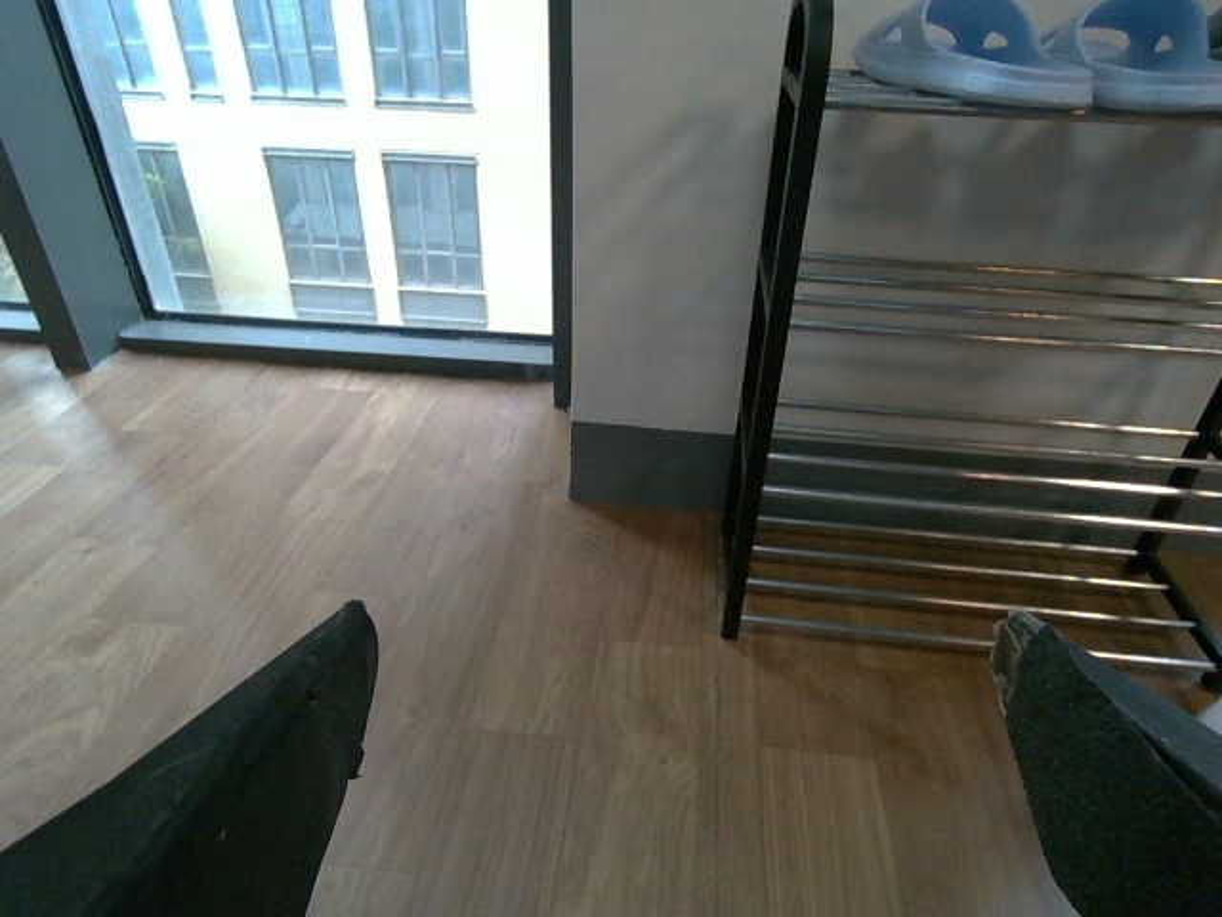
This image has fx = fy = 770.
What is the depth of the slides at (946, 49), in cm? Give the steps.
Actual size ≈ 12.9 cm
Opposite edges: (856, 45), (1050, 55)
Size in the image = √((1050 - 856)² + (55 - 45)²) = 194 px
Depth = focal length × actual size / size in the image = 770 × 12.9 / 194 = 51.2 cm
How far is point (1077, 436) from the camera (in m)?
0.801
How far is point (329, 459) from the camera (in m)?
1.063
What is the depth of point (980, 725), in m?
0.686
